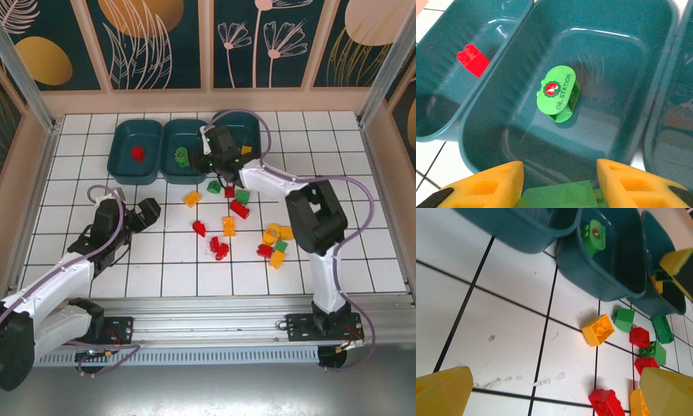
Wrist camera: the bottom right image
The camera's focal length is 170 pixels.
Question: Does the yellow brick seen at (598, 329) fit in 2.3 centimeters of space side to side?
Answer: no

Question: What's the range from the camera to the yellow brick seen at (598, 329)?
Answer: roughly 25.5 centimeters

